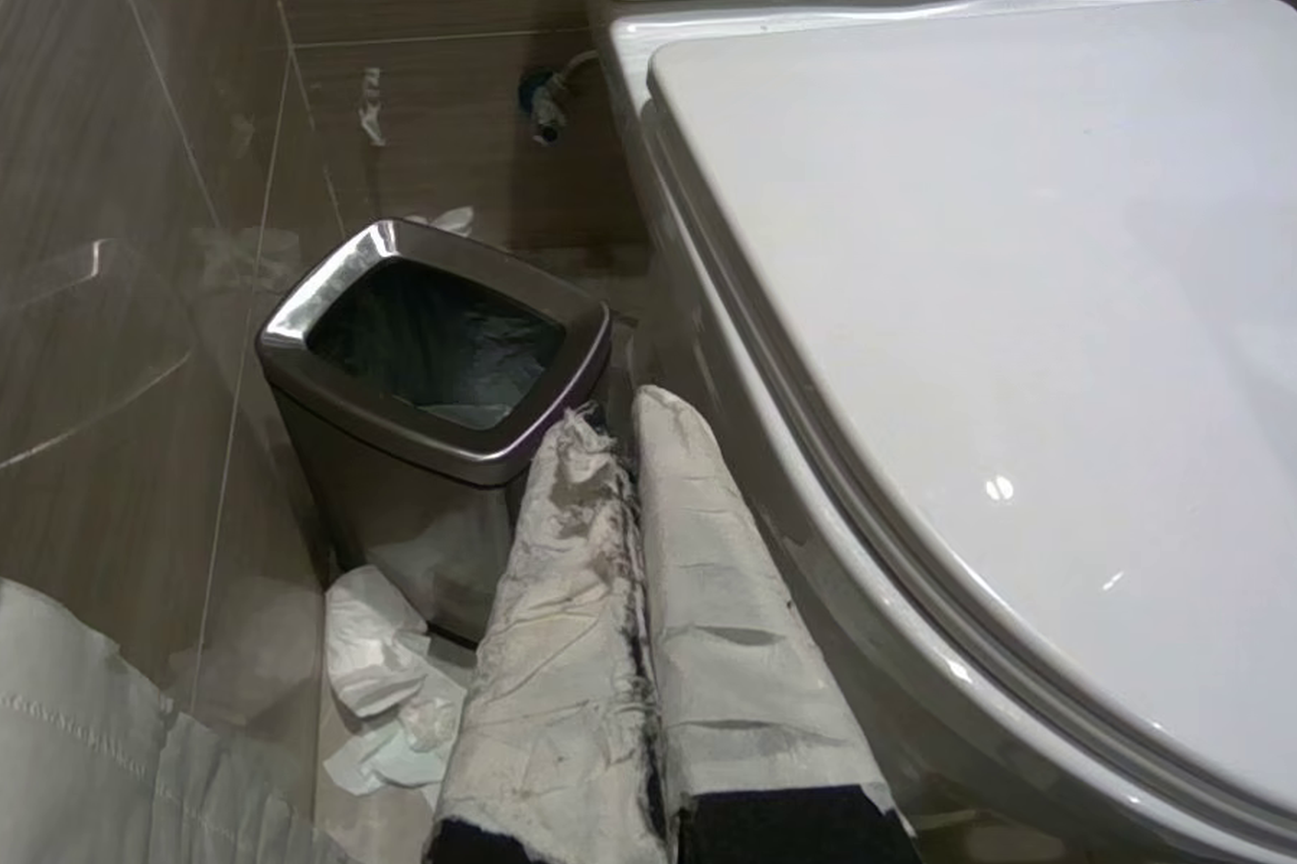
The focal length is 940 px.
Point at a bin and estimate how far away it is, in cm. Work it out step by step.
Pixel: (430, 345)
Edges: (337, 555), (481, 244)
Span in pixels = √((481 − 337)² + (555 − 244)²) = 343 px
True span ≈ 27.9 cm
Distance = focal length × true span ÷ span in pixels = 940 × 27.9 ÷ 343 = 76.5 cm
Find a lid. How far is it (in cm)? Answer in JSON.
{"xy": [1071, 227], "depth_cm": 44.9}
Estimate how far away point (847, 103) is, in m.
0.504
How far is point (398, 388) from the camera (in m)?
0.752
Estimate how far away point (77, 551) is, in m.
0.366
